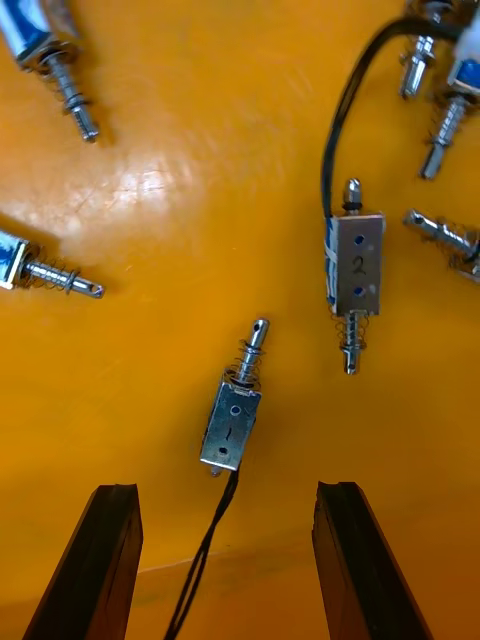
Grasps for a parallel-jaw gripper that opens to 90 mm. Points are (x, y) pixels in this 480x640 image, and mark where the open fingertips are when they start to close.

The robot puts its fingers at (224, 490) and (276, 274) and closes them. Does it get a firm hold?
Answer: No

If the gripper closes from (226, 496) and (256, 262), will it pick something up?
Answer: No

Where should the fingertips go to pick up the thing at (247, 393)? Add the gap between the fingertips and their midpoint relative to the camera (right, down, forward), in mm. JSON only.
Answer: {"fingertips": [[186, 373], [289, 401]], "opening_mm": 37, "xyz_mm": [3, 27, 135]}

